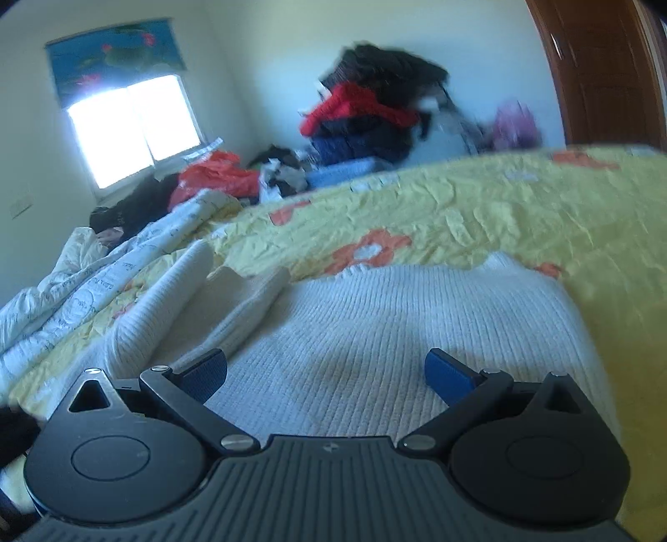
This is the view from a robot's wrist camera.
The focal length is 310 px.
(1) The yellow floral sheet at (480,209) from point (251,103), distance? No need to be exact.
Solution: About 2.9 m.
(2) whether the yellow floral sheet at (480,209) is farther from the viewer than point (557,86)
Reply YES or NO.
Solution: NO.
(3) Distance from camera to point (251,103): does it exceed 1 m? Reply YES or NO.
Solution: YES.
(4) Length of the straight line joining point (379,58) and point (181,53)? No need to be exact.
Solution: About 1.9 m.
